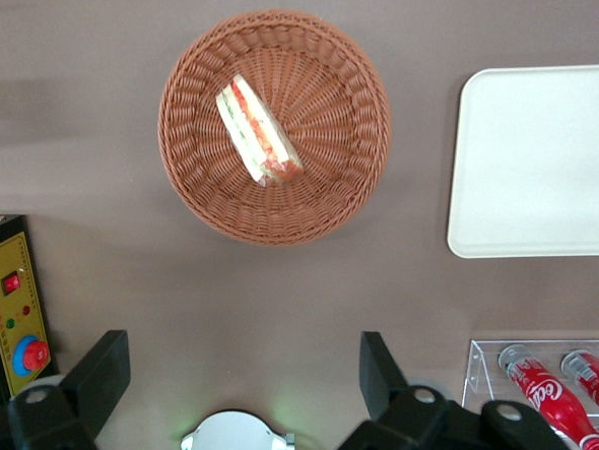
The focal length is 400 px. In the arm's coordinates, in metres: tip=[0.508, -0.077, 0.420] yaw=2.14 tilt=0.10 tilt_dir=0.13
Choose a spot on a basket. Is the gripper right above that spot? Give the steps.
Basket: pixel (313, 76)
Spot straight below the gripper: (278, 174)
Gap right in the picture ≈ 0.048 m
Gap up in the picture ≈ 0.132 m
Picture right, in the arm's axes = (cos(yaw), sin(yaw)) = (cos(2.14), sin(2.14)) = (-0.539, 0.842)
Picture up, in the arm's axes = (-sin(yaw), cos(yaw)) = (-0.842, -0.539)
Move = gap right * picture right + gap up * picture up = 0.048 * (-0.539, 0.842) + 0.132 * (-0.842, -0.539) = (-0.137, -0.031) m
New position = tip + move = (0.508, -0.077) + (-0.137, -0.031) = (0.371, -0.108) m
Distance to move = sqrt((-0.137)^2 + (-0.031)^2) = 0.140 m
Lined up (within 0.02 m)? 0.140 >= 0.02, so no
